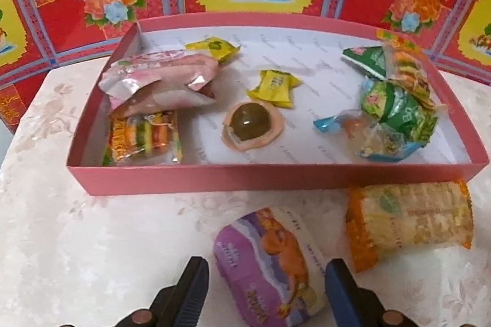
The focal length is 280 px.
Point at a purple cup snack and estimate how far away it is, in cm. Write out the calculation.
Location: (270, 262)
Edges: (230, 289), (317, 248)
Apparent size = sqrt((317 - 230)**2 + (289 - 248)**2) = 96 px
Physical size ~ 4.6 cm
Distance = focal length * physical size / apparent size = 280 * 4.6 / 96 = 13.4 cm
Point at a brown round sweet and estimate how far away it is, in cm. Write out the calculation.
Location: (249, 122)
Edges: (241, 104), (258, 137)
Apparent size = sqrt((258 - 241)**2 + (137 - 104)**2) = 37 px
Physical size ~ 2.4 cm
Distance = focal length * physical size / apparent size = 280 * 2.4 / 37 = 18.2 cm
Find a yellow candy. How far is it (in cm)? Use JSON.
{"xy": [275, 85], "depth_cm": 18.0}
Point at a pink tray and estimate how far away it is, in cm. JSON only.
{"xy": [100, 180], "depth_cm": 13.3}
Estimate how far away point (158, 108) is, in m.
0.147
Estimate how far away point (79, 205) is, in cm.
14.5
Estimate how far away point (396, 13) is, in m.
0.215
